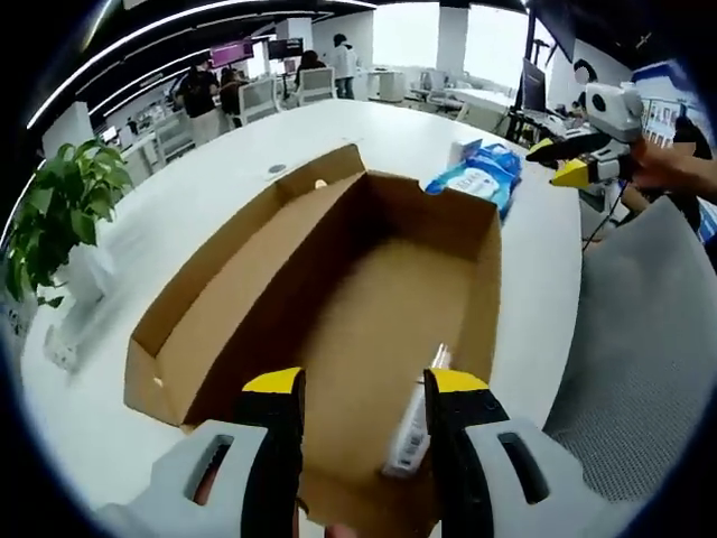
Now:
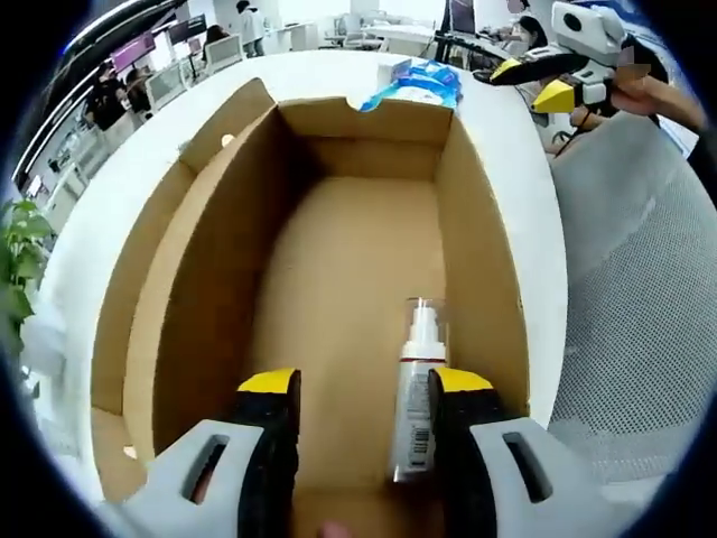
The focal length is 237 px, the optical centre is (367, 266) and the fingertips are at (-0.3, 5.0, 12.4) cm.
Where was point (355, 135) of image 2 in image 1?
[420, 209]
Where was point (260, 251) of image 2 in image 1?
[325, 284]
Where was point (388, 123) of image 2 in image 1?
[446, 207]
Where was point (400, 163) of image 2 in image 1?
[450, 240]
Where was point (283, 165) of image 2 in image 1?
[360, 219]
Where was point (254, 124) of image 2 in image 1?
[346, 184]
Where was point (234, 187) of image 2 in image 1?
[323, 230]
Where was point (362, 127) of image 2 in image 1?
[426, 205]
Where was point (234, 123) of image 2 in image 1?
[329, 174]
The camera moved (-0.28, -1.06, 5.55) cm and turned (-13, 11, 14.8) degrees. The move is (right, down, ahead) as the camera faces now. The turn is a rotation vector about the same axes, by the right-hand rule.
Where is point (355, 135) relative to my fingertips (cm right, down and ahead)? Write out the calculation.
Same point in image 1: (420, 209)
Lens distortion: too large to triangulate
Depth ≈ 18.4 cm
Right of the camera ≈ -1.0 cm
Down from the camera ≈ -11.5 cm
Offset = (right, down, depth) − fingertips = (-1.0, -11.5, 18.4) − (-0.3, 5.0, 12.4) = (-0.7, -16.5, 6.0) cm
Between the fingers? no
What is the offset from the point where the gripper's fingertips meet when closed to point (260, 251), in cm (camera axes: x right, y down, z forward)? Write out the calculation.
Same point in image 1: (325, 284)
Lens distortion: too large to triangulate
Depth ≈ 17.5 cm
Right of the camera ≈ -8.5 cm
Down from the camera ≈ -1.2 cm
Offset = (right, down, depth) − fingertips = (-8.5, -1.2, 17.5) − (-0.3, 5.0, 12.4) = (-8.2, -6.2, 5.1) cm
Between the fingers? no
